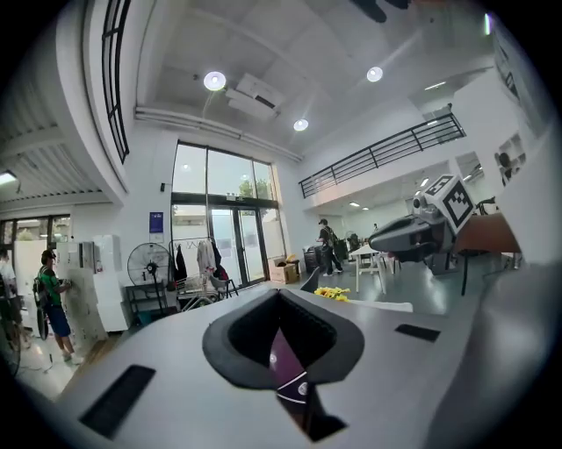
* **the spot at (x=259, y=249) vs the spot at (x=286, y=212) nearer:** spot at (x=259, y=249)
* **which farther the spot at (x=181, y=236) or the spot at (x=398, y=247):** spot at (x=181, y=236)
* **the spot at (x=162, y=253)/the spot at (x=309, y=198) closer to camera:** spot at (x=162, y=253)
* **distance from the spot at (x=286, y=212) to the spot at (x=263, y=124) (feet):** 11.4
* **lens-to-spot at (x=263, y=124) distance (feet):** 13.7
